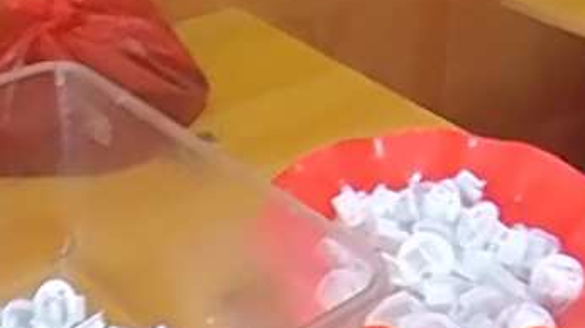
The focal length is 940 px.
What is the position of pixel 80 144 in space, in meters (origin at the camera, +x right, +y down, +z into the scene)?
(-0.132, -0.012, 0.600)

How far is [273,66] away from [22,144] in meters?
0.273

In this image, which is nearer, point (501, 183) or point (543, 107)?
point (501, 183)

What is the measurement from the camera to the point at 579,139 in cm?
161.6

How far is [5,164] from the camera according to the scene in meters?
0.753

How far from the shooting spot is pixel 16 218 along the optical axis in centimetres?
72.6

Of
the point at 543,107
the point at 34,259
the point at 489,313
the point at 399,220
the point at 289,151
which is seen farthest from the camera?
the point at 543,107

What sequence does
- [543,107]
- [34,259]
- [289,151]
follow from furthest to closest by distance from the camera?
[543,107], [289,151], [34,259]

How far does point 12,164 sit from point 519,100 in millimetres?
981

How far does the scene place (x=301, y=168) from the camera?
0.623 metres

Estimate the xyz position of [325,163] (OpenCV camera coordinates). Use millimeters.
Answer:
(23, -1, 643)

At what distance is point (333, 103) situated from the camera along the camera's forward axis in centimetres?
89.4

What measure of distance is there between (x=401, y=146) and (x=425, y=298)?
14.4cm

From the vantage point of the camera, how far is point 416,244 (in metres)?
0.579

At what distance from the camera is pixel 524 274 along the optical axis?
1.929 ft

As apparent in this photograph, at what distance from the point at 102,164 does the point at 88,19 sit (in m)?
0.245

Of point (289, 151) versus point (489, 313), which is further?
point (289, 151)

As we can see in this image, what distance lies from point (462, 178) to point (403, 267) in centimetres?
9.8

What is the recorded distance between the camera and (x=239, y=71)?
92.5 cm

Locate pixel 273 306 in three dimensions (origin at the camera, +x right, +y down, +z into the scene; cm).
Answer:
(-1.2, 8.8, 58.6)

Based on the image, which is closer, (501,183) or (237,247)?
(237,247)

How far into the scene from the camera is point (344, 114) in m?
0.888

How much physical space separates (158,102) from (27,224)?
14.8cm
